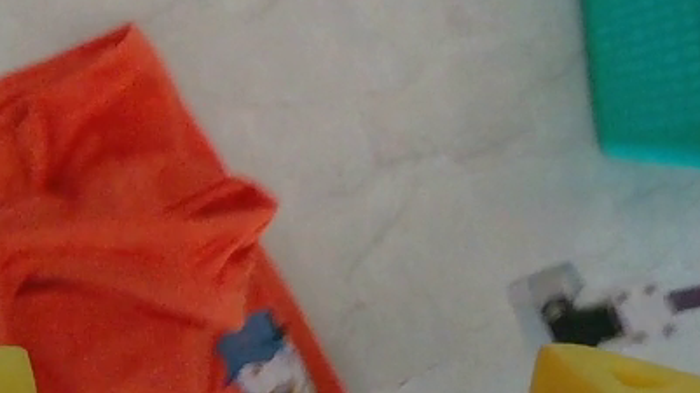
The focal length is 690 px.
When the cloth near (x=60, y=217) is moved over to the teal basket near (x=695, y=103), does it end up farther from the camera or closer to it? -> farther
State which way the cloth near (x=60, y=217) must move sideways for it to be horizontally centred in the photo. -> right
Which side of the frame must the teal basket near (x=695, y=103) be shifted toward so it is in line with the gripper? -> left
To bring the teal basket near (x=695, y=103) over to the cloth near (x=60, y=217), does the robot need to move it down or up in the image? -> down
